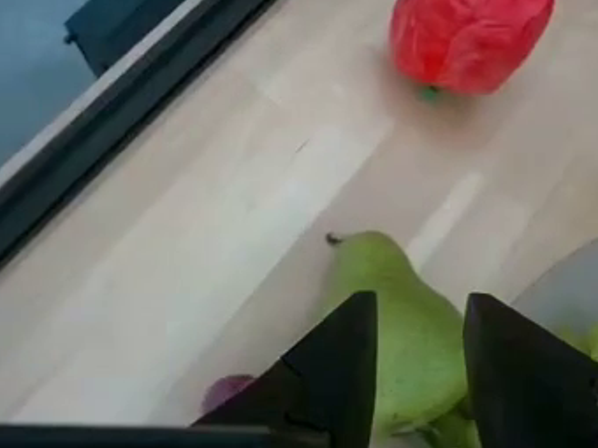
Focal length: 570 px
**How long is a straight line from the fingertips to the green pear at (398,318)? Give it in cm. A rough figure will do.**
12

